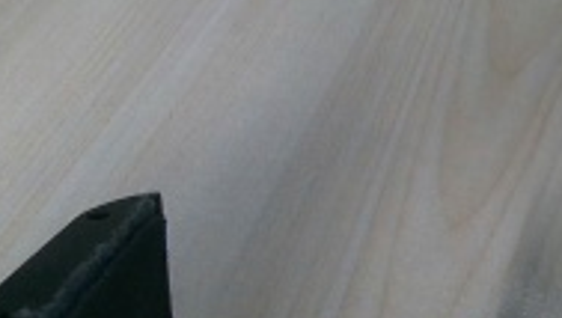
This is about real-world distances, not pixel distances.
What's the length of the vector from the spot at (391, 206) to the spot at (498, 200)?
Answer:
0.9 inches
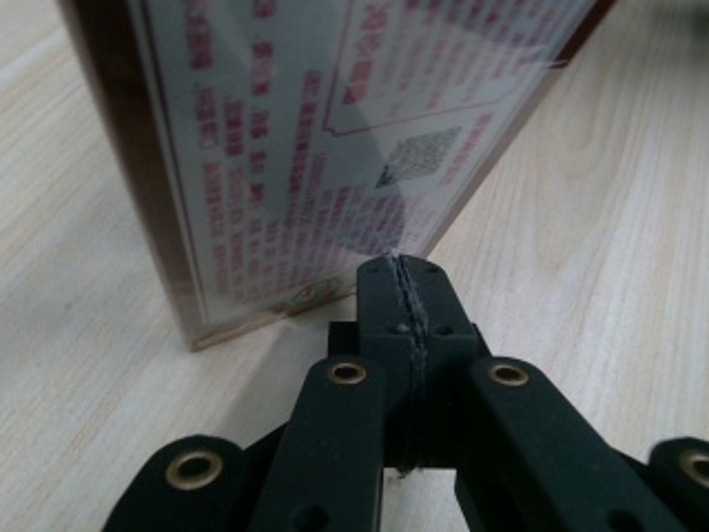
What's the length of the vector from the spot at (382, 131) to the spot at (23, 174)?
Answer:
3.9 inches
